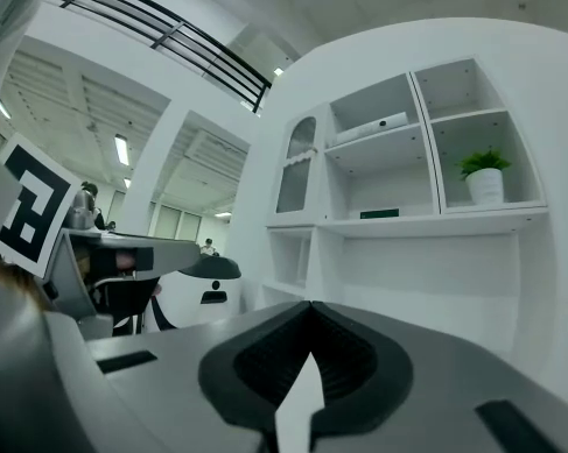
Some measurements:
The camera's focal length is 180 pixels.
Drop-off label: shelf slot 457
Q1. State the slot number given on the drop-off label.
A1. The drop-off label gives slot 457.

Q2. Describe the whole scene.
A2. A black gripper is in the foreground, facing a white shelving unit against a white wall. A few things stand on the shelves, including a green plant in a white pot. To the left are a black and white square marker, some grey and black equipment and a bright room with ceiling lights, with a black railing above.

Q3. between the spot at pixel (x=379, y=212) and the spot at pixel (x=170, y=120) which is further from camera
A3. The spot at pixel (x=170, y=120)

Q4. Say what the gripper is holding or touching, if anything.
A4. A pale, pointed object is between the gripper's black fingers, though it isn't clear what it is.

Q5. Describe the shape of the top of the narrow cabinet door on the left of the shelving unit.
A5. The door's panel has a rounded, arched top.

